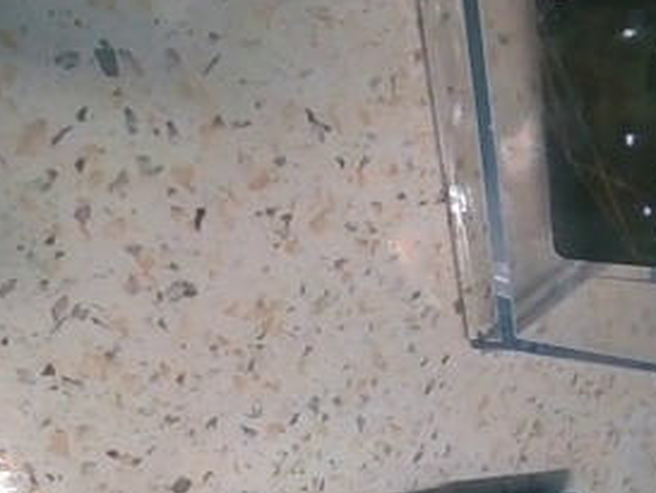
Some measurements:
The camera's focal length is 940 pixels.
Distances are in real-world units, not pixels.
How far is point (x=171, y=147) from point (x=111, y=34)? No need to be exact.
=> roughly 19 mm
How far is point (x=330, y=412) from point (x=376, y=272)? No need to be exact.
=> roughly 29 mm
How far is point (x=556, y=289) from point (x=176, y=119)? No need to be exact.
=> roughly 109 mm
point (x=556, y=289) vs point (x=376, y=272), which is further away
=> That would be point (x=556, y=289).
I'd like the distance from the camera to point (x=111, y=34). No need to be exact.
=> I'd estimate 128 mm.
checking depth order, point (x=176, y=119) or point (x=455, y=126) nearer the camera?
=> Looks like point (x=176, y=119).
